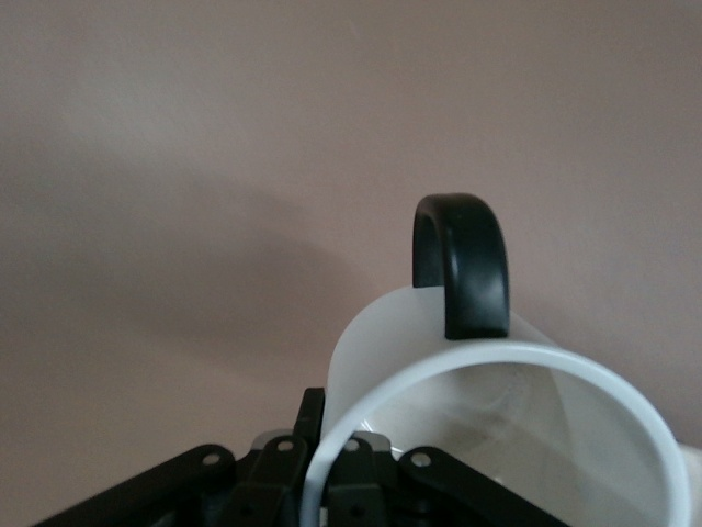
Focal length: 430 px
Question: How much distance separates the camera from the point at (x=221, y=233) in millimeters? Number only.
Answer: 317

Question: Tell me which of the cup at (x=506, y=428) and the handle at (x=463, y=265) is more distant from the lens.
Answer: cup

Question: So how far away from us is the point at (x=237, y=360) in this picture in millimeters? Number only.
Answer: 326

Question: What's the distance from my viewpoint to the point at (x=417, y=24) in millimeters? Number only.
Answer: 306

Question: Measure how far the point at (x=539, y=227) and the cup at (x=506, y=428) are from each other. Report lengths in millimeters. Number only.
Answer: 196

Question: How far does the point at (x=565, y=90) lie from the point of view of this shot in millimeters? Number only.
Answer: 313

